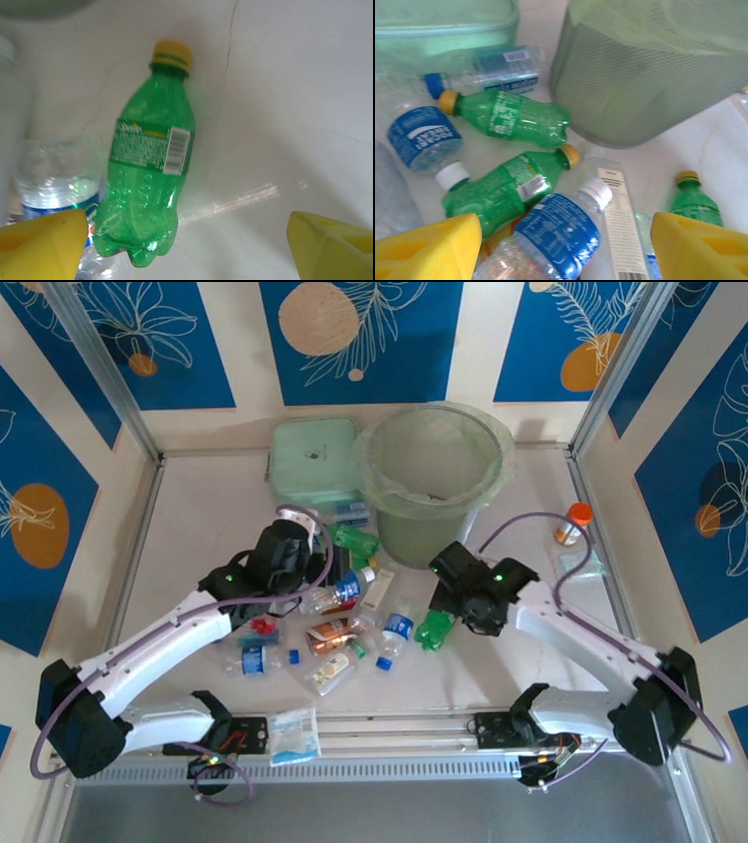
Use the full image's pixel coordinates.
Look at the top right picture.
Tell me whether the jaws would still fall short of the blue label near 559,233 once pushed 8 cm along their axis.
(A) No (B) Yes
A

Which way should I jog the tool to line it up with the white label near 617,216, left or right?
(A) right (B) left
A

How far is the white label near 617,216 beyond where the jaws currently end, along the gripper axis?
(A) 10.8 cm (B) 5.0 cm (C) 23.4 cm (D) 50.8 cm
A

